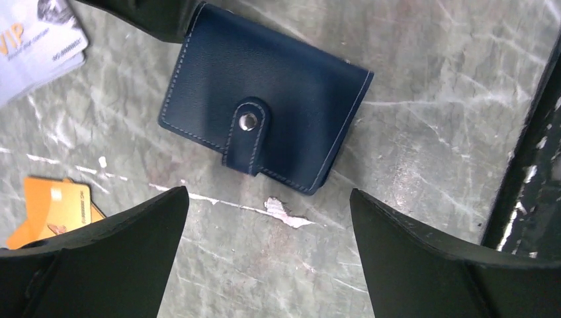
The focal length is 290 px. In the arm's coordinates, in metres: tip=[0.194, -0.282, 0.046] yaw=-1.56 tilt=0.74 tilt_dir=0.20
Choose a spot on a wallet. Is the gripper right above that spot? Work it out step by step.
Wallet: at (265, 95)
Where the gripper would land: (276, 184)
Offset right in the image: about -0.005 m
Offset up in the image: about 0.051 m
Image right, in the arm's axes = (cos(yaw), sin(yaw)) = (cos(-1.56), sin(-1.56)) = (0.011, -1.000)
Image up, in the arm's axes = (-sin(yaw), cos(yaw)) = (1.000, 0.011)
Move = offset right * image right + offset up * image up = -0.005 * (0.011, -1.000) + 0.051 * (1.000, 0.011) = (0.051, 0.006) m
New position = tip + move = (0.194, -0.282) + (0.051, 0.006) = (0.245, -0.276) m
Distance to move = sqrt(0.051^2 + 0.006^2) = 0.051 m
Lined up (within 0.02 m)? 0.051 >= 0.02, so no
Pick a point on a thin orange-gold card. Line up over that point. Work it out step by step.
Thin orange-gold card: at (57, 199)
Where the gripper would land: (276, 184)
Offset right in the image: about -0.166 m
Offset up in the image: about -0.022 m
Image right, in the arm's axes = (cos(yaw), sin(yaw)) = (cos(-1.56), sin(-1.56)) = (0.011, -1.000)
Image up, in the arm's axes = (-sin(yaw), cos(yaw)) = (1.000, 0.011)
Move = offset right * image right + offset up * image up = -0.166 * (0.011, -1.000) + (-0.022) * (1.000, 0.011) = (-0.024, 0.166) m
New position = tip + move = (0.194, -0.282) + (-0.024, 0.166) = (0.170, -0.116) m
Distance to move = sqrt((-0.024)^2 + 0.166^2) = 0.168 m
Lined up before the move (within 0.02 m)? 0.168 >= 0.02, so no
